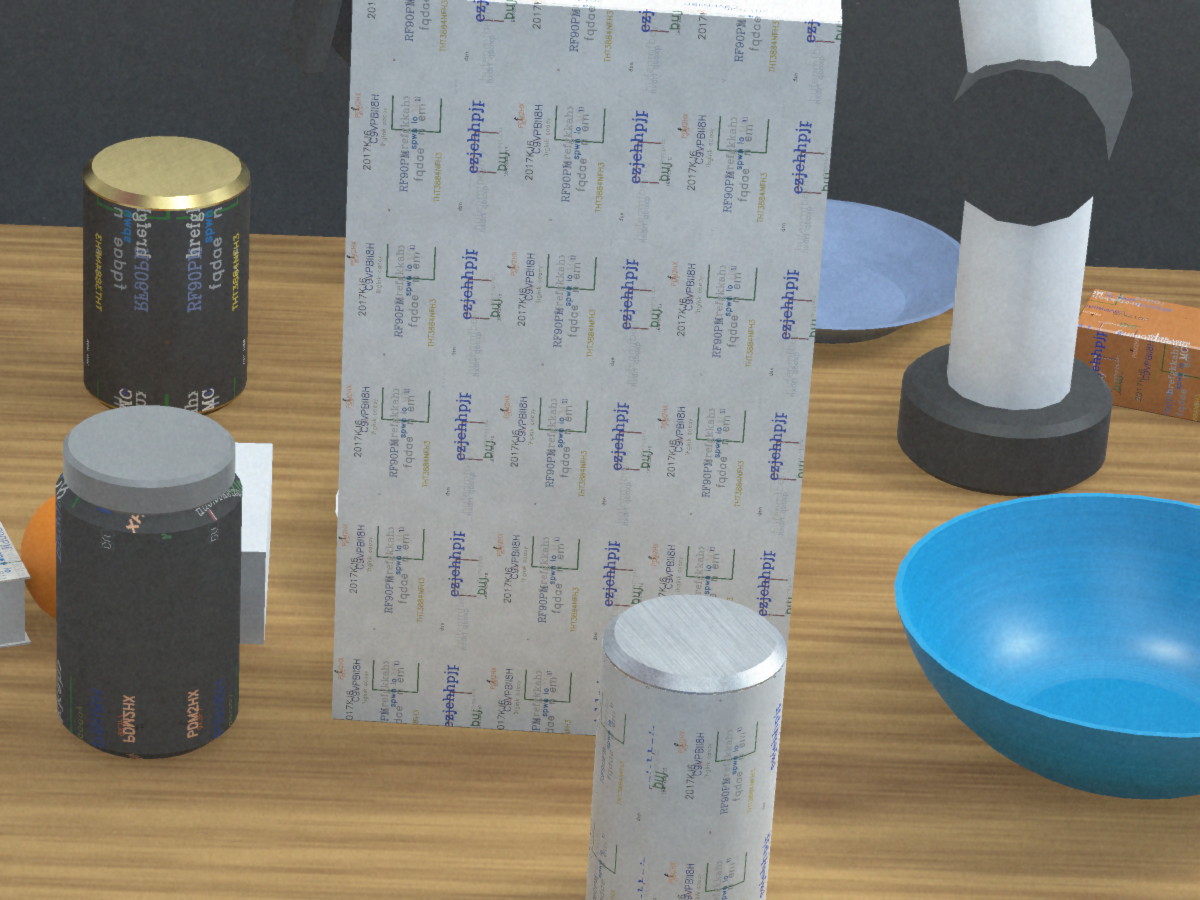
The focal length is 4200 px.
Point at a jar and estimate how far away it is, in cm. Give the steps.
Position in the image: (148, 581)
Opposite edges: (148, 405), (148, 758)
Size in the image = 758 − 405 = 353 px
Actual size ≈ 13.6 cm
Depth = focal length × actual size ÷ size in the image = 4200 × 13.6 ÷ 353 = 161.8 cm
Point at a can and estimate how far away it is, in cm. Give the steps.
Position in the image: (685, 752)
Opposite edges: (595, 744), (777, 755)
Size in the image = √((777 − 595)² + (755 − 744)²) = 182 px
Actual size ≈ 6.5 cm
Depth = focal length × actual size ÷ size in the image = 4200 × 6.5 ÷ 182 = 150.0 cm
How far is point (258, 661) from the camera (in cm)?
170.1
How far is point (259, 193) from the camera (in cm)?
216.7
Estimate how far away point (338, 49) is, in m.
1.900
